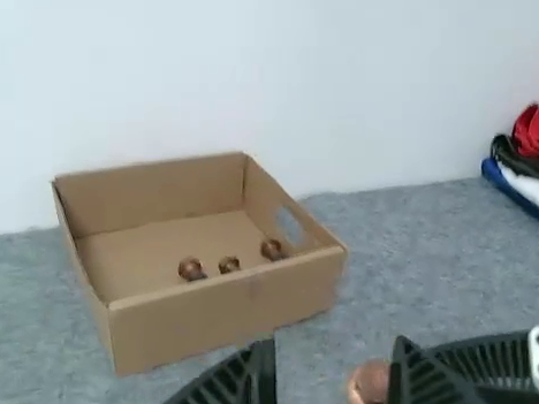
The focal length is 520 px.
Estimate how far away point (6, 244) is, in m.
0.475
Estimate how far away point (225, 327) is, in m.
0.402
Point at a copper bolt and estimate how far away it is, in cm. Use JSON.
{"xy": [190, 272], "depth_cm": 45.5}
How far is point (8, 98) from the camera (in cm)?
44.2
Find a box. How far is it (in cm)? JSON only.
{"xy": [131, 220], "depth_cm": 52.0}
